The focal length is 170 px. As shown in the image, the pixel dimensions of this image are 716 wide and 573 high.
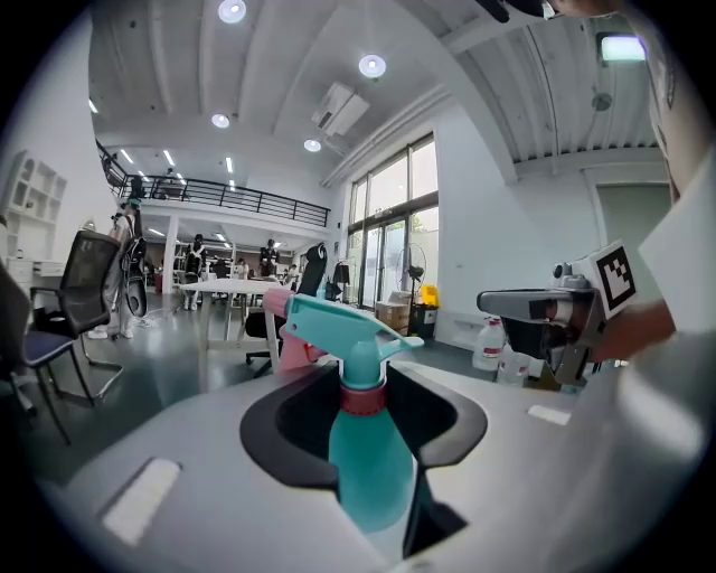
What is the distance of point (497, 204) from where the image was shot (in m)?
1.88

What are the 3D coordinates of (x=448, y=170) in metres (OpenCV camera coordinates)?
(1.545, -2.020, 2.481)

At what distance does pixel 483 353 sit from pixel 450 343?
89.3 centimetres

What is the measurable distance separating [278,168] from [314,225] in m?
2.56

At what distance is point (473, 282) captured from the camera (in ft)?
7.17

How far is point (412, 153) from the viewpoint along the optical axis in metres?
3.50

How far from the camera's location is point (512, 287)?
1.75m

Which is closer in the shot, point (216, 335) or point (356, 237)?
point (216, 335)

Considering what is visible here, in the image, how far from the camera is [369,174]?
483.0 cm

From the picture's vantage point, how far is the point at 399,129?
127.71 inches

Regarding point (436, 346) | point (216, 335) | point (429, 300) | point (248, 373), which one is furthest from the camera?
point (429, 300)

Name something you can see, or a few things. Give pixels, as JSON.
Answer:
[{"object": "spray bottle", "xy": [364, 449]}]

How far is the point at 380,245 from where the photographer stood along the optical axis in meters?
4.29

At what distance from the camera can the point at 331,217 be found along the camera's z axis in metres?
6.08

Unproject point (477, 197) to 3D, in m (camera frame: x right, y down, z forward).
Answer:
(1.768, -1.322, 2.115)

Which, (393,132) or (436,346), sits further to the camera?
(393,132)

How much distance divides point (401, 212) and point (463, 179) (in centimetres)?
162.9

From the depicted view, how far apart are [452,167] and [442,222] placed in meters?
1.04
